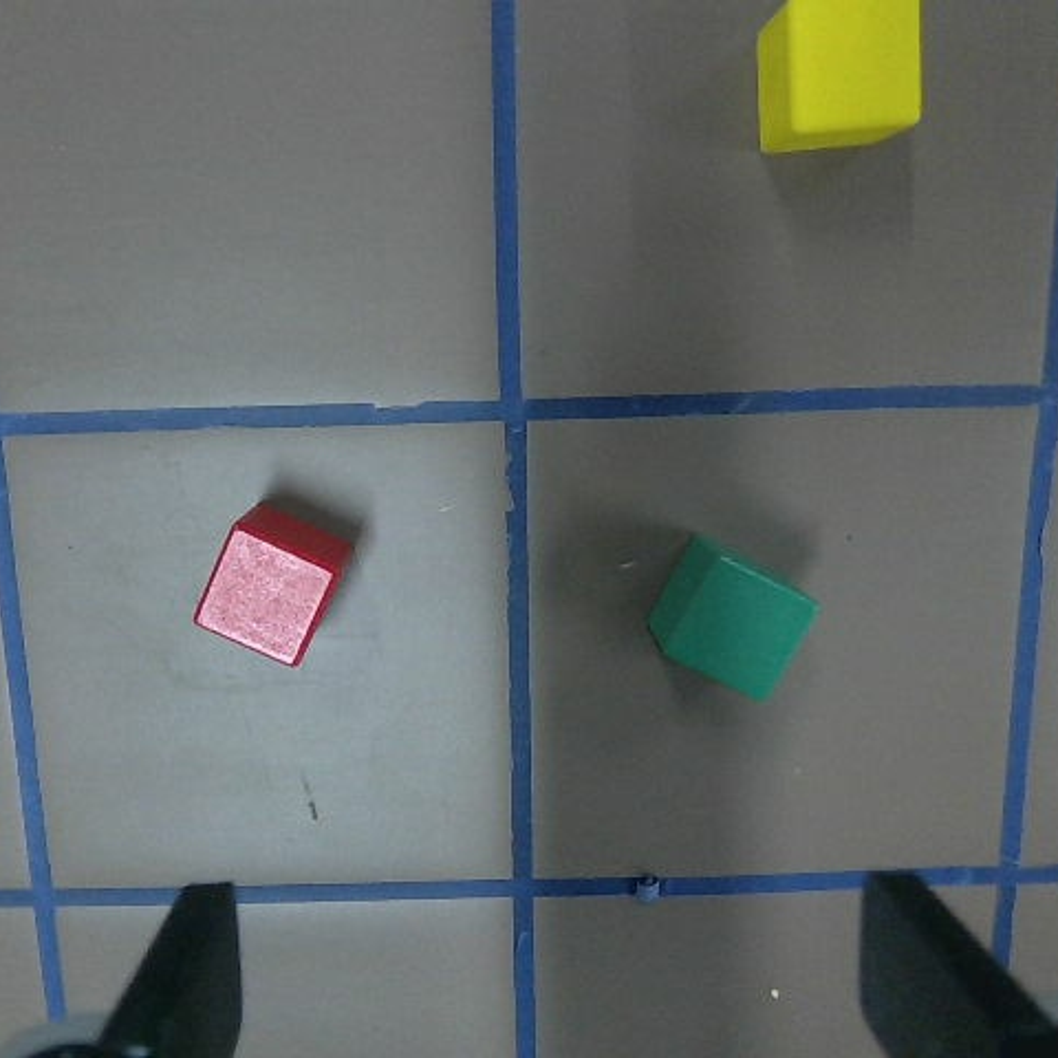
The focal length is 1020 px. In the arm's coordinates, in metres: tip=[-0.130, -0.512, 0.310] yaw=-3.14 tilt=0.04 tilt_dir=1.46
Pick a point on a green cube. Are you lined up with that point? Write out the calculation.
Green cube: at (728, 618)
Going straight down, the gripper lands at: (496, 549)
Offset right in the image ≈ 0.096 m
Offset up in the image ≈ -0.022 m
Image right, in the arm's axes = (cos(yaw), sin(yaw)) = (cos(-3.14), sin(-3.14)) = (-1.000, -0.002)
Image up, in the arm's axes = (-sin(yaw), cos(yaw)) = (0.002, -1.000)
Move = offset right × image right + offset up × image up = 0.096 × (-1.000, -0.002) + (-0.022) × (0.002, -1.000) = (-0.096, 0.022) m
Target = tip + move = (-0.130, -0.512) + (-0.096, 0.022) = (-0.226, -0.490) m
Distance to move = √((-0.096)² + 0.022²) = 0.098 m
Lined up (within 0.02 m)? 0.098 ≥ 0.02, so no
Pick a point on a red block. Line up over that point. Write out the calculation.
Red block: at (272, 585)
Going straight down, the gripper lands at: (496, 549)
Offset right in the image ≈ -0.095 m
Offset up in the image ≈ -0.004 m
Image right, in the arm's axes = (cos(yaw), sin(yaw)) = (cos(-3.14), sin(-3.14)) = (-1.000, -0.002)
Image up, in the arm's axes = (-sin(yaw), cos(yaw)) = (0.002, -1.000)
Move = offset right × image right + offset up × image up = -0.095 × (-1.000, -0.002) + (-0.004) × (0.002, -1.000) = (0.095, 0.004) m
Target = tip + move = (-0.130, -0.512) + (0.095, 0.004) = (-0.035, -0.508) m
Distance to move = √(0.095² + 0.004²) = 0.095 m
Lined up before moving (within 0.02 m)? 0.095 ≥ 0.02, so no
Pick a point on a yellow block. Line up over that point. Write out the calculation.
Yellow block: at (840, 60)
Going straight down, the gripper lands at: (496, 549)
Offset right in the image ≈ 0.132 m
Offset up in the image ≈ 0.196 m
Image right, in the arm's axes = (cos(yaw), sin(yaw)) = (cos(-3.14), sin(-3.14)) = (-1.000, -0.002)
Image up, in the arm's axes = (-sin(yaw), cos(yaw)) = (0.002, -1.000)
Move = offset right × image right + offset up × image up = 0.132 × (-1.000, -0.002) + 0.196 × (0.002, -1.000) = (-0.132, -0.196) m
Target = tip + move = (-0.130, -0.512) + (-0.132, -0.196) = (-0.262, -0.708) m
Distance to move = √((-0.132)² + (-0.196)²) = 0.236 m
Lined up before moving (within 0.02 m)? 0.236 ≥ 0.02, so no
